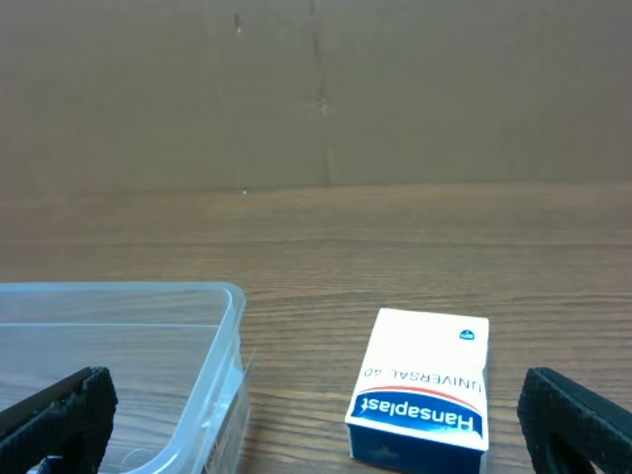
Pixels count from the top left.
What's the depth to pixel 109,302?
28.7 cm

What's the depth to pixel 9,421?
6.7 cm

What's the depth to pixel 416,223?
51.6 cm

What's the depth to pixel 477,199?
55.6 cm

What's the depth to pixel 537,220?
49.4 cm

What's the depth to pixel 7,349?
32.2 cm

